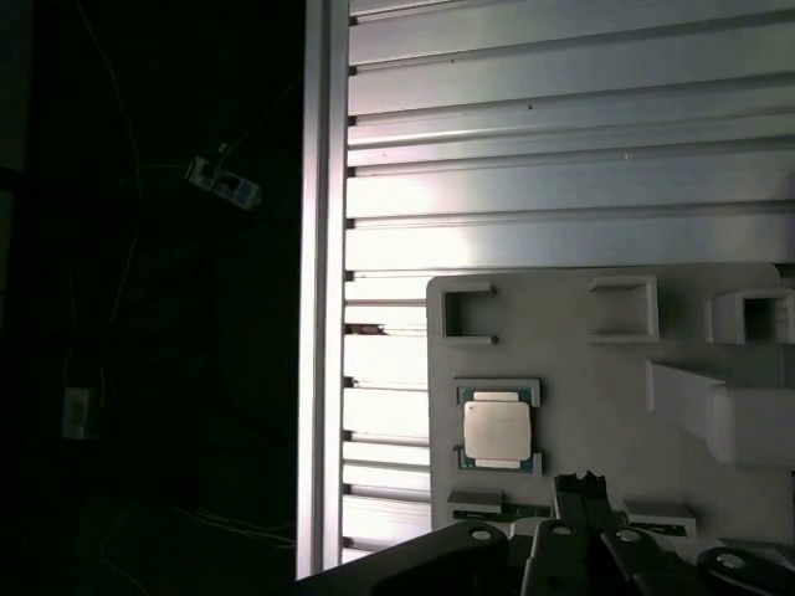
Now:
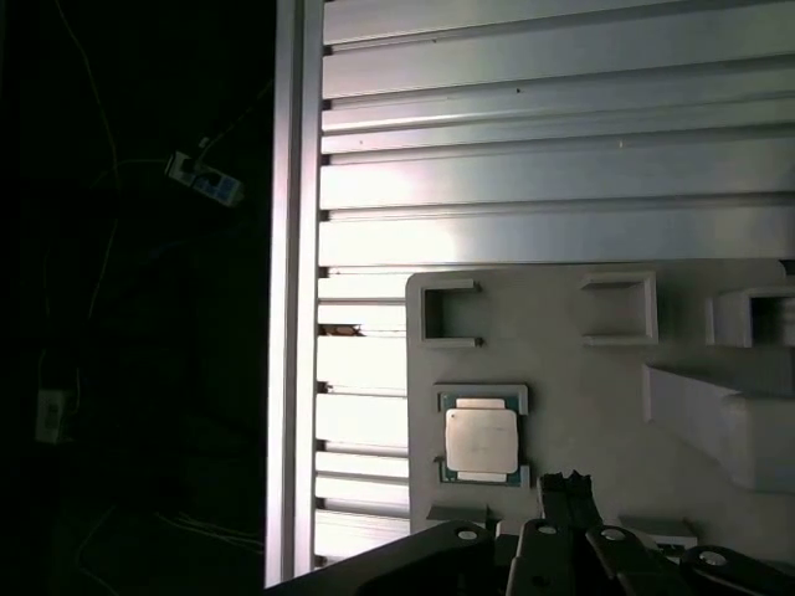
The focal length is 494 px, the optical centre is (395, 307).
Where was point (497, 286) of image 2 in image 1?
[511, 288]
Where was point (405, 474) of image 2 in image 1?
[426, 462]
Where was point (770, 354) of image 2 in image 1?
[762, 350]
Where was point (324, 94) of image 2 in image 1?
[350, 112]
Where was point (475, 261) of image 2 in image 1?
[491, 265]
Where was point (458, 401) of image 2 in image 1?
[476, 394]
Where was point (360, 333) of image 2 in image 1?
[384, 332]
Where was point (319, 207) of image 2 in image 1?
[346, 216]
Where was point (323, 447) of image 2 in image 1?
[350, 437]
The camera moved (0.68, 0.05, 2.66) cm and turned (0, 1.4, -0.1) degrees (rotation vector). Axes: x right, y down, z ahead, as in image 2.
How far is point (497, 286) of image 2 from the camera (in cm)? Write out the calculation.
Match in image 1: (511, 288)
Lens distortion: small
With the camera's turn undone = (511, 288) rotated by (0, -1.4, 0.1) degrees = (498, 288)
Parallax in y = 288 - 286 = 2 px, too small to triangulate
Depth: about 29.9 cm
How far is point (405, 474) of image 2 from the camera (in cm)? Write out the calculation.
Match in image 1: (426, 462)
Lens distortion: small
With the camera's turn undone = (426, 462) rotated by (0, -1.4, 0.1) degrees = (414, 462)
Parallax in y = 462 - 474 = -12 px
Pixels from centre = 462 - 307 = 155 px
Depth = (focal length * move down - pixels from centre * move ahead) / parallax = (494 * 0.05 - 155 * 2.66) / (-12) = (24.7 - 412.3) / (-12) = -387.6 / (-12) = 32.3 cm
